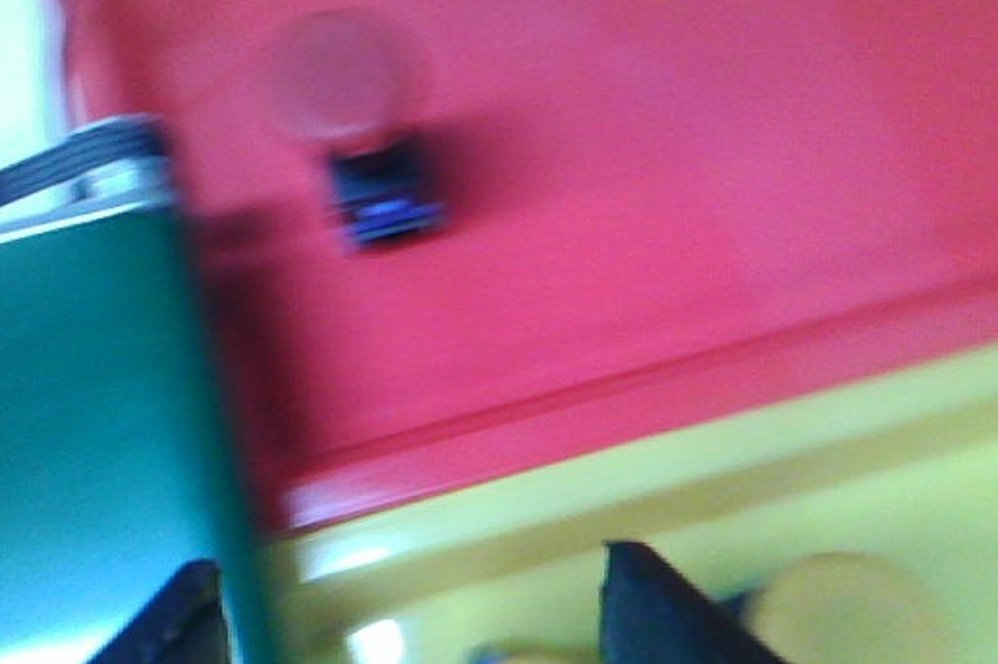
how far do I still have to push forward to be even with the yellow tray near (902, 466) The axial distance from the jaws to the yellow tray near (902, 466) is 5.9 in.
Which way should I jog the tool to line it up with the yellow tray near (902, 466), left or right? To bring the tool in line with the yellow tray near (902, 466), nudge it right.
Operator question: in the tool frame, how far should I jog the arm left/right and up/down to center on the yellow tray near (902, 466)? The sideways and vertical offset from the gripper's axis to the yellow tray near (902, 466) is 5.4 in right and 2.0 in down.
